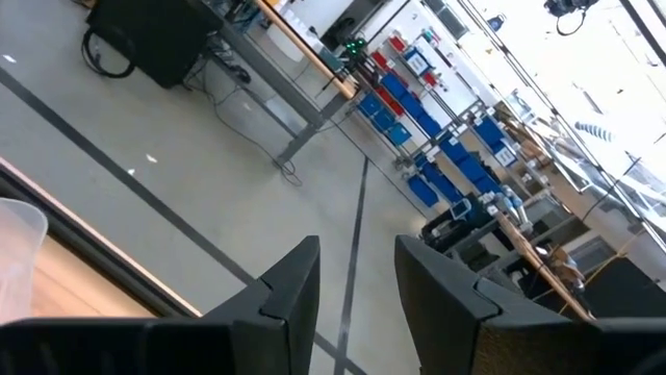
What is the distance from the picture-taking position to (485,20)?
393.2cm

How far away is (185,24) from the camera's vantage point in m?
2.020

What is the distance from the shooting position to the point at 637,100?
4.006m

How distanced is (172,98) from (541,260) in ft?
11.549

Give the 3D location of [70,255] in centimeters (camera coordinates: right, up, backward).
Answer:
(-28.6, -7.4, -36.7)

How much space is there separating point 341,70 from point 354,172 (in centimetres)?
179.3

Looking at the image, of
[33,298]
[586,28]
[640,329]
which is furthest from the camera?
[586,28]

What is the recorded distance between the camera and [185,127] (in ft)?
7.117

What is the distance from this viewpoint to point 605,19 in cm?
377.9

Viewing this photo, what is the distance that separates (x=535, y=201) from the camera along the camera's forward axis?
167.06 inches

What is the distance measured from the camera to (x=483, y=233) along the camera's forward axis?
139.72 inches

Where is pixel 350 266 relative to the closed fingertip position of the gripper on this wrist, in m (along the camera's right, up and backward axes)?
(0.134, -0.577, -2.483)

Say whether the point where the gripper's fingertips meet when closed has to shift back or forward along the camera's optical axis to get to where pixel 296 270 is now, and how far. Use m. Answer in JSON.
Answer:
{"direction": "back", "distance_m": 0.031}

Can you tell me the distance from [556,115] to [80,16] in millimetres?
4933

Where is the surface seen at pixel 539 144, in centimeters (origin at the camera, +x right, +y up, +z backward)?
(274.2, 57.9, -441.9)

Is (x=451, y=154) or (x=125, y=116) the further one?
(x=451, y=154)

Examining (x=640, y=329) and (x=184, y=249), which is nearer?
(x=640, y=329)

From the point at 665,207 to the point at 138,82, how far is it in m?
5.630

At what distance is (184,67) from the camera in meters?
2.171

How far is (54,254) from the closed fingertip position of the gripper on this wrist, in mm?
396

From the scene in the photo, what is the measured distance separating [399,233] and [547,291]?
59.29 inches

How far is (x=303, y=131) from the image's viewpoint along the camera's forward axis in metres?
2.739

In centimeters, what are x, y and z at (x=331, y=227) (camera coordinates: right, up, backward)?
(0.1, -32.1, -277.7)

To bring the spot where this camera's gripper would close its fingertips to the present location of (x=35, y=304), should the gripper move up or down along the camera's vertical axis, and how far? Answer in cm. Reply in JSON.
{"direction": "down", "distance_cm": 9.2}

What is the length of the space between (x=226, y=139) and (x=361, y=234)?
1464mm

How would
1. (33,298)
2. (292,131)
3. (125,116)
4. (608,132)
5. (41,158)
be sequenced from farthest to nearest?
(608,132) → (292,131) → (125,116) → (41,158) → (33,298)

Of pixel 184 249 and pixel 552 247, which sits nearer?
pixel 184 249
